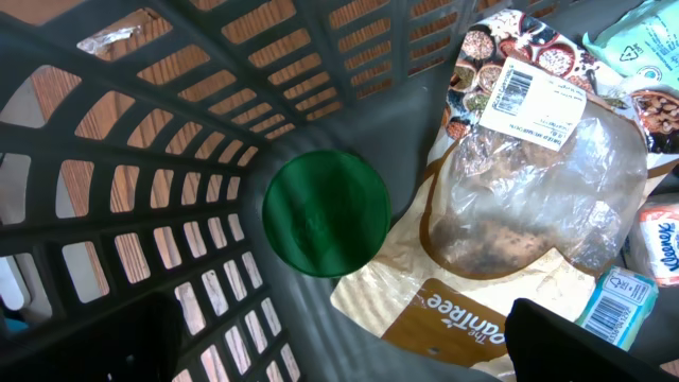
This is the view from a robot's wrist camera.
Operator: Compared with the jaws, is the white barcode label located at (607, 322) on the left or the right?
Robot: right
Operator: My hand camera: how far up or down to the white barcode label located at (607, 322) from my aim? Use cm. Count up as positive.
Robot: -7.5
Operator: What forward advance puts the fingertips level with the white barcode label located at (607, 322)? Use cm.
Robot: 6.7
